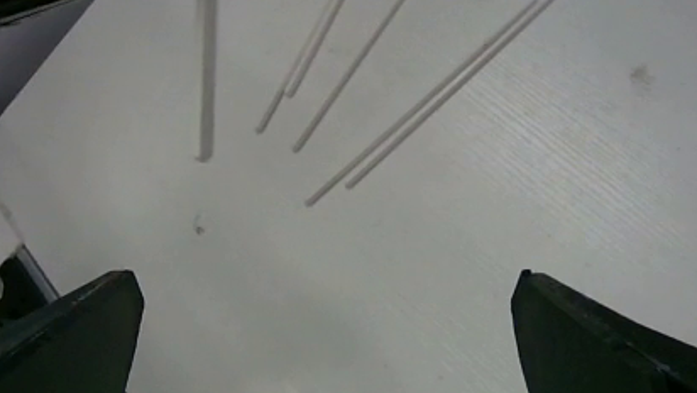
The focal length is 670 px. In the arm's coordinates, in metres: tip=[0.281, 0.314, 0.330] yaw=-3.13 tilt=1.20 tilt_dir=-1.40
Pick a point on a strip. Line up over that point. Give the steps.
Strip: at (466, 77)
Going straight down, the gripper lands at: (517, 367)
Error right in the image ≈ -0.019 m
Error up in the image ≈ 0.212 m
Image right, in the arm's axes = (cos(yaw), sin(yaw)) = (cos(-3.13), sin(-3.13)) = (-1.000, -0.012)
Image up, in the arm's axes = (-sin(yaw), cos(yaw)) = (0.012, -1.000)
Move = error right * image right + error up * image up = -0.019 * (-1.000, -0.012) + 0.212 * (0.012, -1.000) = (0.022, -0.212) m
Goal = tip + move = (0.281, 0.314) + (0.022, -0.212) = (0.303, 0.102) m
Length of the move = sqrt(0.022^2 + (-0.212)^2) = 0.213 m
Lined up already (within 0.02 m)? 0.213 >= 0.02, so no
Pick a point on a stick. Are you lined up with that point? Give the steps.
Stick: at (303, 139)
Going straight down, the gripper lands at: (517, 367)
Error right in the image ≈ -0.152 m
Error up in the image ≈ 0.183 m
Image right, in the arm's axes = (cos(yaw), sin(yaw)) = (cos(-3.13), sin(-3.13)) = (-1.000, -0.012)
Image up, in the arm's axes = (-sin(yaw), cos(yaw)) = (0.012, -1.000)
Move = error right * image right + error up * image up = -0.152 * (-1.000, -0.012) + 0.183 * (0.012, -1.000) = (0.154, -0.181) m
Goal = tip + move = (0.281, 0.314) + (0.154, -0.181) = (0.435, 0.133) m
Length of the move = sqrt(0.154^2 + (-0.181)^2) = 0.238 m
Lined up (within 0.02 m)? 0.238 >= 0.02, so no
